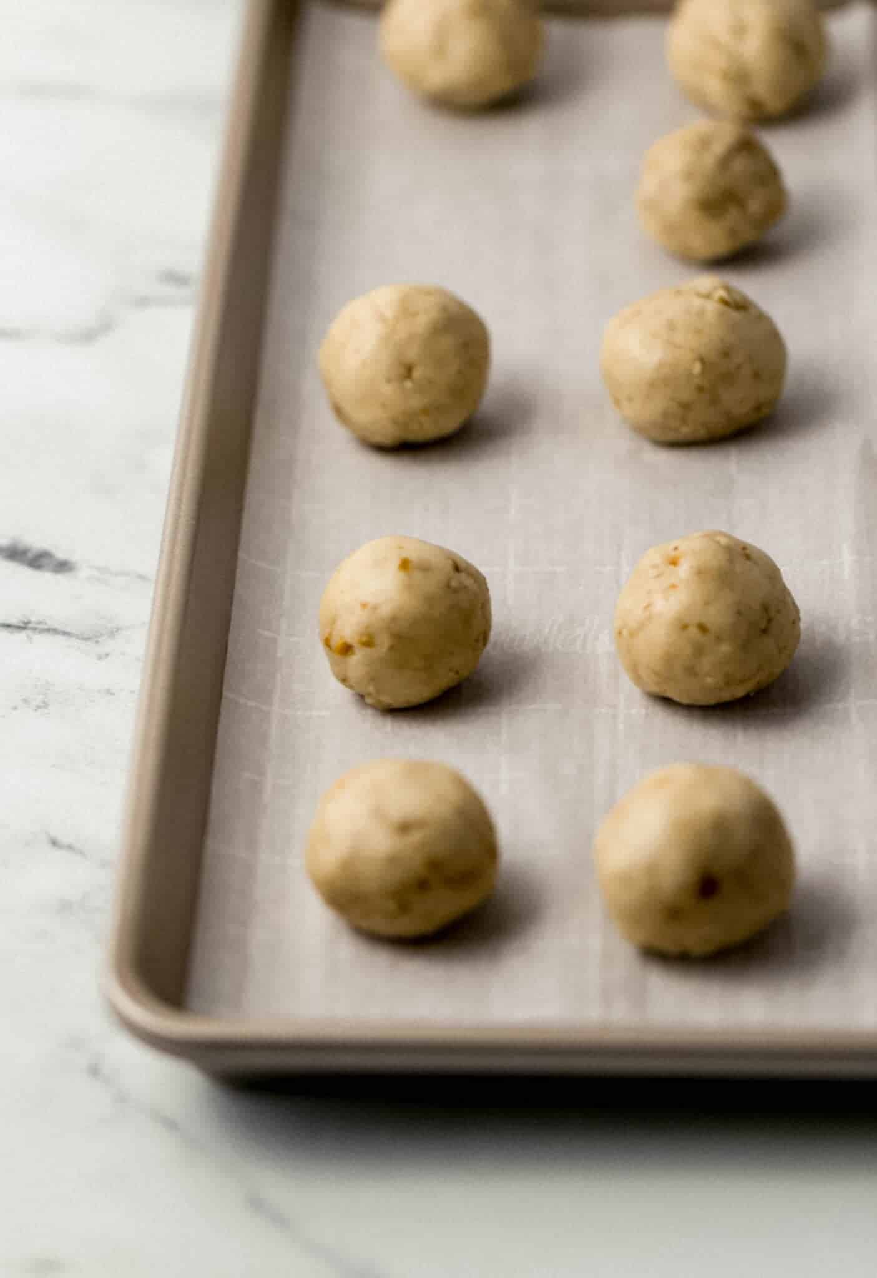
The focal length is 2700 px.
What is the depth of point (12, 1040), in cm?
53.2
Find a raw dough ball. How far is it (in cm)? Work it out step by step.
Location: (695, 860)
Edges: (600, 881), (789, 840)
Apparent span = √((789 − 600)² + (881 − 840)²) = 193 px
True span ≈ 3.7 cm
Distance = focal length × true span ÷ apparent span = 2700 × 3.7 ÷ 193 = 51.8 cm
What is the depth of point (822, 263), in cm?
68.0
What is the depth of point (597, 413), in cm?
64.3
